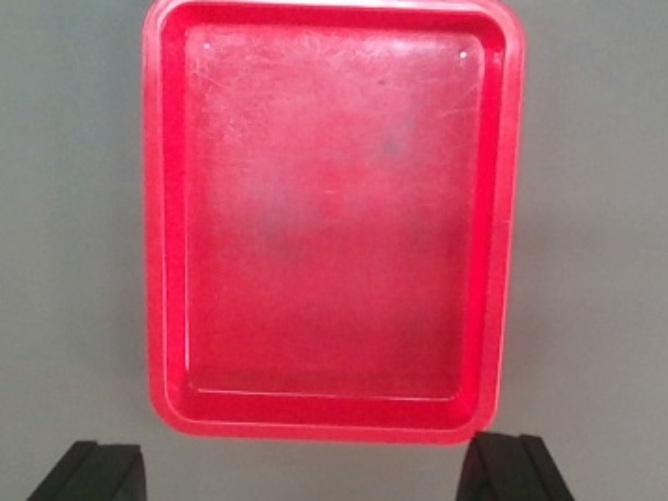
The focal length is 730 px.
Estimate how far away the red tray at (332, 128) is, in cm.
52.8
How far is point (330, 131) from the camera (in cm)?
54.0
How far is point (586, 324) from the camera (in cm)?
56.6
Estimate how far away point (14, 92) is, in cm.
53.9
